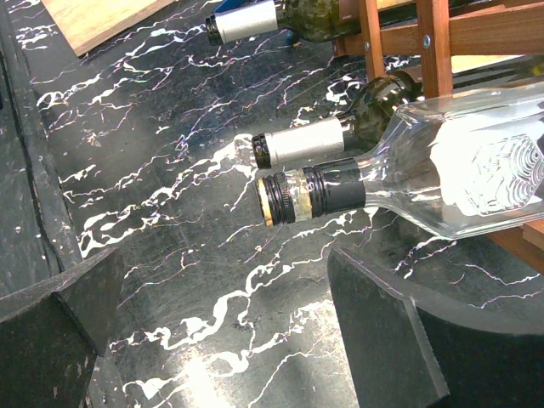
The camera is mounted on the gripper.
Along where the gripper points, the separation between its tips and the rack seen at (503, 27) is 91 millimeters.
The left-right offset of the bottle seen at (456, 169) with respect to the end effector is 109 millimeters right.
Horizontally, the rack is offset from the gripper to the right.
